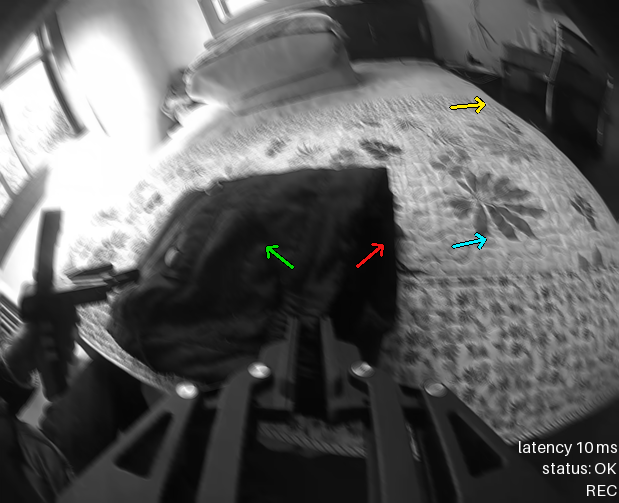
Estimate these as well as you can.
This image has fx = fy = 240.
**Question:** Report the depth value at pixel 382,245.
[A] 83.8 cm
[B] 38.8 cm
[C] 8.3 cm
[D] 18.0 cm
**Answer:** D

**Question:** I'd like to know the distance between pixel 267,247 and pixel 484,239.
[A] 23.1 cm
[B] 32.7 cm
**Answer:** A

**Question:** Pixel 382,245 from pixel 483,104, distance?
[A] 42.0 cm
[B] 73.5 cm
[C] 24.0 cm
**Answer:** B

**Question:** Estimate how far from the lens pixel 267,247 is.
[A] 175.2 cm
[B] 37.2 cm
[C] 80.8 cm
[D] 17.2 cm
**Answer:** D

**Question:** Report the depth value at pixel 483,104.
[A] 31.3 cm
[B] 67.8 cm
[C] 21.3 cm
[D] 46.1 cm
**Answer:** D

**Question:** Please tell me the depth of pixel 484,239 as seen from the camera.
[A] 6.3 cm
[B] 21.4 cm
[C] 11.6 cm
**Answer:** B

